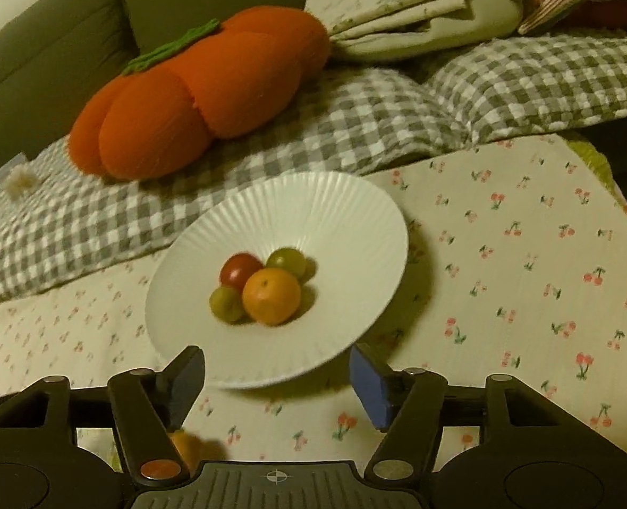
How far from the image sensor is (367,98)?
42.4cm

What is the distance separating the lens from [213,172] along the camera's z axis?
0.42 m

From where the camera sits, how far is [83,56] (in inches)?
29.91

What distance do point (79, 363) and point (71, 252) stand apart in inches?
6.47

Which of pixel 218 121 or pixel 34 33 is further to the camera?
pixel 34 33

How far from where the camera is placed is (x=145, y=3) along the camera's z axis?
73.2 centimetres

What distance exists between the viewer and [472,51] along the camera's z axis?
43.7cm

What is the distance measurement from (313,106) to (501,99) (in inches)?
8.24

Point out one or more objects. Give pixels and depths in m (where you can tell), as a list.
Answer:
- white ribbed plate (331, 210): 0.336 m
- orange fruit (187, 449)

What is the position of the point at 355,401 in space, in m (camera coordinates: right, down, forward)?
(0.027, 0.092, 0.235)

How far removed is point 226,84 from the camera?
36.0cm

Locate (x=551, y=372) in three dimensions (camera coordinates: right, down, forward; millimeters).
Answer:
(146, 70, 202)

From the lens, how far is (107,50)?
76.1cm

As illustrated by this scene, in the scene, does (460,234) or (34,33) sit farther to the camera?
(34,33)

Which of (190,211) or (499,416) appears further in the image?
(190,211)

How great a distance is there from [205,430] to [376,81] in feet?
1.38

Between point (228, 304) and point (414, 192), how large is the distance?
0.19m

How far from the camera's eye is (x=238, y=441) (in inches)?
9.37
